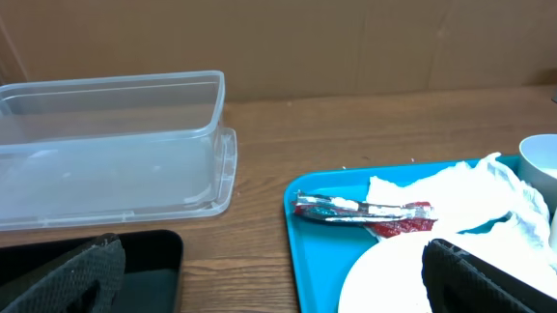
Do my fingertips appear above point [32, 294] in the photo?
yes
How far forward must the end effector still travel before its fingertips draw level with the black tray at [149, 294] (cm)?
10.8
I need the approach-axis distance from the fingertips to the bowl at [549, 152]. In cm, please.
25.1
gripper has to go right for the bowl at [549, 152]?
yes
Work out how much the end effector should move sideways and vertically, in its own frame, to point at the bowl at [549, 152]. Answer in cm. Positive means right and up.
(32.2, -10.0)
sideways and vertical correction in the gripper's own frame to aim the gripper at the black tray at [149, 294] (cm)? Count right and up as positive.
(-10.7, -16.1)
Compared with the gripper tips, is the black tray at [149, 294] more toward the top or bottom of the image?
bottom
